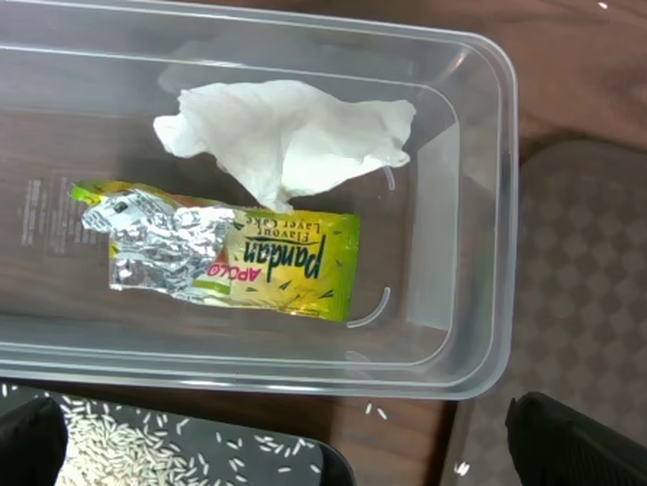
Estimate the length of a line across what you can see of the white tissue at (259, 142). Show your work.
True size ≈ 11.7 cm
Edges: (156, 130), (408, 161)
Apparent size = √((408 - 156)² + (161 - 130)²) = 254 px
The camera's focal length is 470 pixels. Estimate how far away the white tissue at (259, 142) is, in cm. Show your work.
Distance from the camera = focal length · true size / apparent size = 470 · 11.7 / 254 = 21.6 cm
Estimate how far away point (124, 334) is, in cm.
25.2
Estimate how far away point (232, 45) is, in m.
0.18
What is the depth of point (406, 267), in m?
0.26
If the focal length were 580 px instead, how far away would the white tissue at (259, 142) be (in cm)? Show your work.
Distance from the camera = focal length · true size / apparent size = 580 · 11.7 / 254 = 26.7 cm
